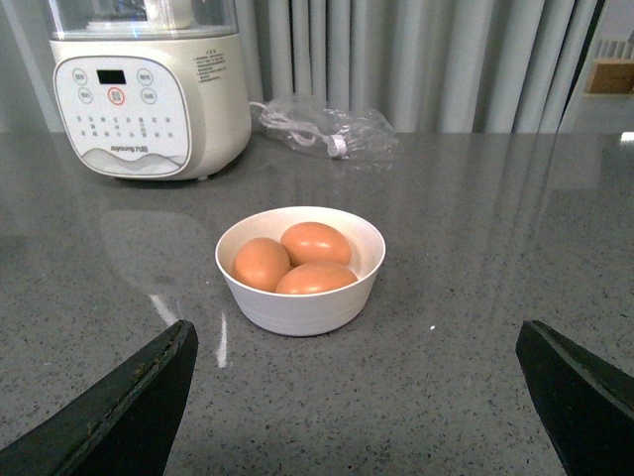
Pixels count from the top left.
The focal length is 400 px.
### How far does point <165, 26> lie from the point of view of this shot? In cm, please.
roughly 40.7 cm

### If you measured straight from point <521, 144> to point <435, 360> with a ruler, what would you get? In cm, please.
roughly 50.3 cm

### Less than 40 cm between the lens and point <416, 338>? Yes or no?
yes

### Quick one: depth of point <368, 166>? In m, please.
roughly 0.544 m

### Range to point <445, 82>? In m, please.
roughly 0.675 m

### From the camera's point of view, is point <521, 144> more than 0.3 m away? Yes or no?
yes

